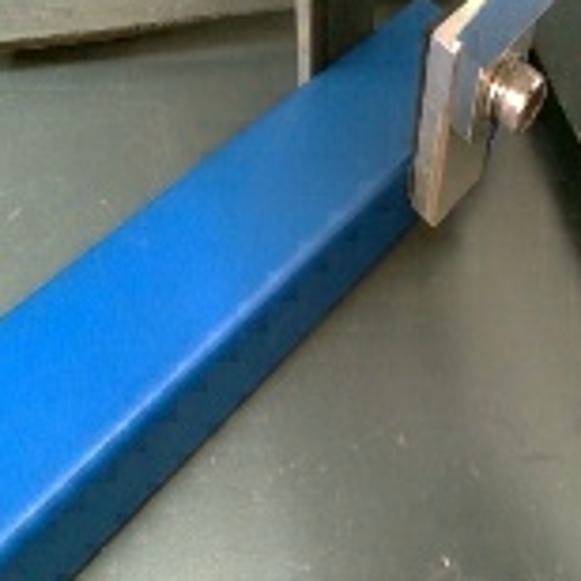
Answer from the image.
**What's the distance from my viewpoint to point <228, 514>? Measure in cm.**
11.7 centimetres from the camera.

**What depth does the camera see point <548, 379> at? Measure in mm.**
Estimated at 128 millimetres.

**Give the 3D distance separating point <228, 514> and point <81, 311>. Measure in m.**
0.046 metres

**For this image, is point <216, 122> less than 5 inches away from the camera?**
nope

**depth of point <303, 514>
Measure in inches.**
4.6 inches from the camera.

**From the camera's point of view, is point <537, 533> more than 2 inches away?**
yep

